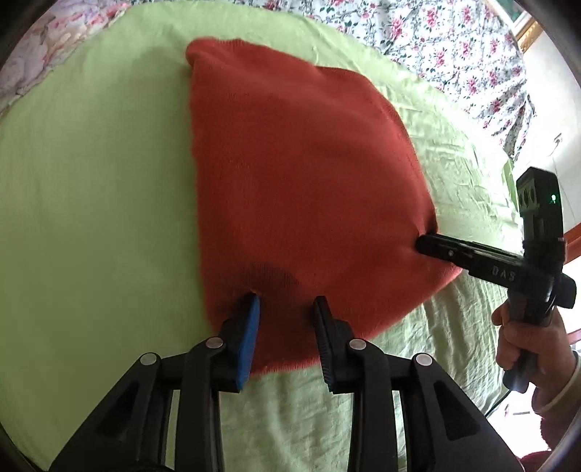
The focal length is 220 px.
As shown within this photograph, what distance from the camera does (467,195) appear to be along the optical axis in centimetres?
29.0

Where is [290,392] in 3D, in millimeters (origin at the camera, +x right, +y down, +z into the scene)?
(3, 94, 120)

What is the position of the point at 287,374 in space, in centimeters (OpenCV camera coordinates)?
(0.1, 8.2, 12.4)

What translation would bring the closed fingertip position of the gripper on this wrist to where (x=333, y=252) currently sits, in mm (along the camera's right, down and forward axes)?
(30, -30, 6)

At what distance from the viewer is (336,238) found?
0.455 feet

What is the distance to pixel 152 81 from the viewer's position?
0.536 ft

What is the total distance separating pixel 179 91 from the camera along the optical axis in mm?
169

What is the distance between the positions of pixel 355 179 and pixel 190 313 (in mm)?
142

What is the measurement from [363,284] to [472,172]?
0.424 metres

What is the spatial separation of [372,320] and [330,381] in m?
0.083

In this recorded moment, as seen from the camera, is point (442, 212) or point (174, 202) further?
point (442, 212)

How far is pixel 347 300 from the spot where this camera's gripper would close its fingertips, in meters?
0.040

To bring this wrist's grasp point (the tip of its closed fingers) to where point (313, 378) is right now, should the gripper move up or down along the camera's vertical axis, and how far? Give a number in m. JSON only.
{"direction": "down", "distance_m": 0.053}

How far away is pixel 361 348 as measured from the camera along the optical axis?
0.074 metres

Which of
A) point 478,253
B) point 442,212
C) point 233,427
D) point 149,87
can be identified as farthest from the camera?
point 442,212

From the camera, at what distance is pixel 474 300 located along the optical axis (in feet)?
0.659

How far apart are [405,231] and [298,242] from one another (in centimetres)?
10.0

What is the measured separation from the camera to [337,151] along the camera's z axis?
0.502ft

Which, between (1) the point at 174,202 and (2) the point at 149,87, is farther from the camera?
(2) the point at 149,87

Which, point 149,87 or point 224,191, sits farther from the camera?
point 149,87

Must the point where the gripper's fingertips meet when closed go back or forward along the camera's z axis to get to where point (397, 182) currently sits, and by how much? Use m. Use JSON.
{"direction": "forward", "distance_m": 0.040}

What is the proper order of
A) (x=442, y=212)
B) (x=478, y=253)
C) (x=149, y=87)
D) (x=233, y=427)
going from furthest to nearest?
(x=442, y=212)
(x=149, y=87)
(x=478, y=253)
(x=233, y=427)

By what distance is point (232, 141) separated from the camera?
0.420 ft

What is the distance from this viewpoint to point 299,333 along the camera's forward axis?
0.122 meters

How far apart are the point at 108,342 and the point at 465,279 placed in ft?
1.149

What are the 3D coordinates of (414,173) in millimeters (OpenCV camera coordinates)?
(132, -73, 195)

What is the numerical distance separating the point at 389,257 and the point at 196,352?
0.144 m
